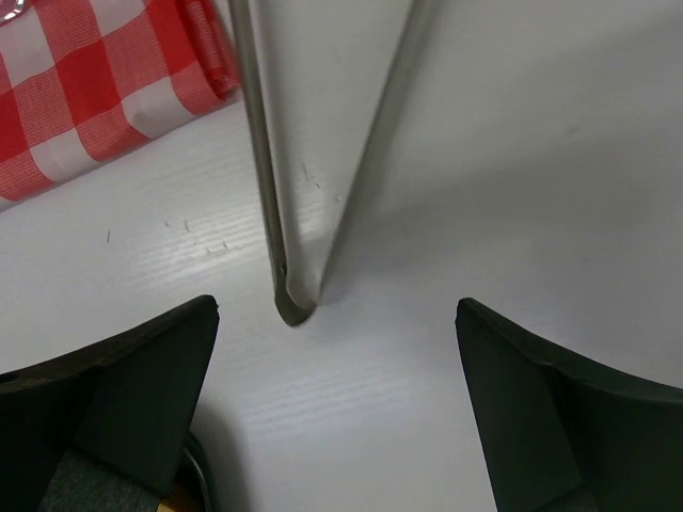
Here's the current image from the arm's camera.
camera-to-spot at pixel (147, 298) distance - 0.229 metres.
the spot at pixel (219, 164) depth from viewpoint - 0.210 metres.
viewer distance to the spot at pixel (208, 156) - 0.209 metres.
